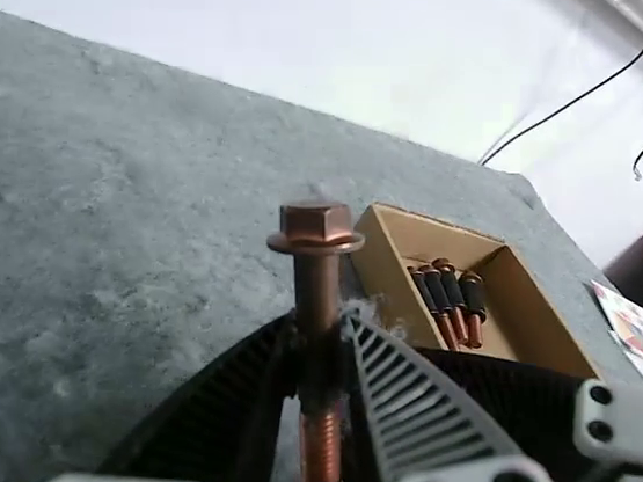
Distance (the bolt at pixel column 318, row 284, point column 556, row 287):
49.8 cm
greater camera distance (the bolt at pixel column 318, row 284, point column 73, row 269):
point column 73, row 269
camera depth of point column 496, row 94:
64.5 cm
